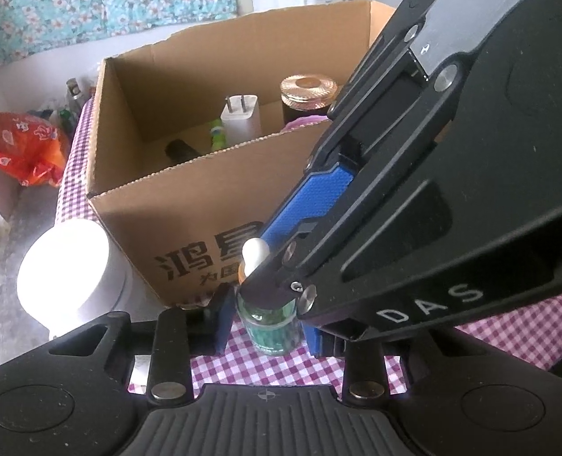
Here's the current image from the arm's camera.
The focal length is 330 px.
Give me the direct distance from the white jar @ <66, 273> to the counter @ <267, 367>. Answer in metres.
0.135 metres
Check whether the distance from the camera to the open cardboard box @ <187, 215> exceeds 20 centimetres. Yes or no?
no
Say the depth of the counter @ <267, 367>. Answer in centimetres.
20.4 centimetres
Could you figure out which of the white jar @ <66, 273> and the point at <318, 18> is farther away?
the point at <318, 18>
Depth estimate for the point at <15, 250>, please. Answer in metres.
0.875 metres
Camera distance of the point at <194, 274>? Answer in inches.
7.9 inches
